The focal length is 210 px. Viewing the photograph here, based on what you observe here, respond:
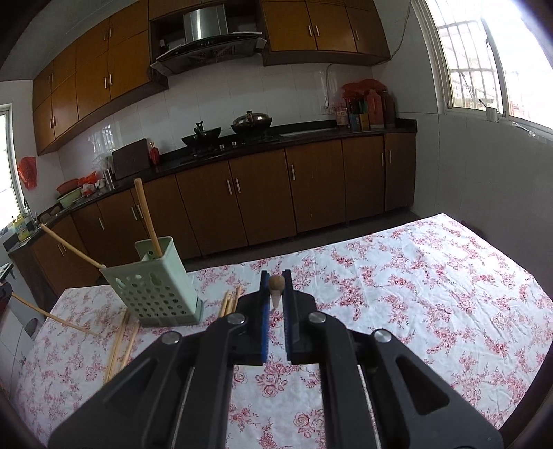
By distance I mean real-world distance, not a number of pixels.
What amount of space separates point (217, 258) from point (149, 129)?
1347mm

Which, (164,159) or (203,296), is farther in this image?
(164,159)

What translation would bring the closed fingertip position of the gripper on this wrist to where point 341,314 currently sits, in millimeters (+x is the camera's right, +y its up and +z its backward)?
(99, -99, -163)

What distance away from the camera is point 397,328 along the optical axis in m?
0.240

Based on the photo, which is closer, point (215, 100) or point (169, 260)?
point (169, 260)

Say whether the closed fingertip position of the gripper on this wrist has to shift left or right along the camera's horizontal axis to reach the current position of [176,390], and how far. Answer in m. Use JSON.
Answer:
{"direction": "left", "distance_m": 0.035}

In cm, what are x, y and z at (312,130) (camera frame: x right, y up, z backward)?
(34.4, 88.8, -181.8)

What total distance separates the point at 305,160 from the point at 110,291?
1.310 meters

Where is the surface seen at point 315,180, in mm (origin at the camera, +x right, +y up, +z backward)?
(282, 315, -1458)

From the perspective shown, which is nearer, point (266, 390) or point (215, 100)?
point (266, 390)

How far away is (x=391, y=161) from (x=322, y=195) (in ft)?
2.181

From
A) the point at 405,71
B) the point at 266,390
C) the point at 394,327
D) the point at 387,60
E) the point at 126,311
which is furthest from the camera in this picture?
the point at 387,60

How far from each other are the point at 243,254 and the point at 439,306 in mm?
1457

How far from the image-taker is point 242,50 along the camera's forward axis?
1.289 metres

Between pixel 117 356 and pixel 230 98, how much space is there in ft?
6.273

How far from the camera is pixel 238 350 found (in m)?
0.067

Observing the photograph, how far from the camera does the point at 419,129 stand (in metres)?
1.338

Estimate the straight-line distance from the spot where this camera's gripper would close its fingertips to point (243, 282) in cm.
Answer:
28.4

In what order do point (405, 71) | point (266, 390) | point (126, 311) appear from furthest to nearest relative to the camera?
point (405, 71), point (126, 311), point (266, 390)

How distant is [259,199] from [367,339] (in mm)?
1408

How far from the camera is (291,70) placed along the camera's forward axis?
1559mm

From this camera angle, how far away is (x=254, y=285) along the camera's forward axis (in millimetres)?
383

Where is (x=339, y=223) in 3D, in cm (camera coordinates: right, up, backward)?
(52.3, 1.5, -168.8)

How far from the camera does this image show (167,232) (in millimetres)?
1438

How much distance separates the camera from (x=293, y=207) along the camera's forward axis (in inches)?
59.96

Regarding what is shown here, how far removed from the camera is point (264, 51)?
4.331ft

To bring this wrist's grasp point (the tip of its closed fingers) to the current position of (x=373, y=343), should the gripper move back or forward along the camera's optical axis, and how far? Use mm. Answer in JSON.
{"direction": "back", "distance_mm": 66}
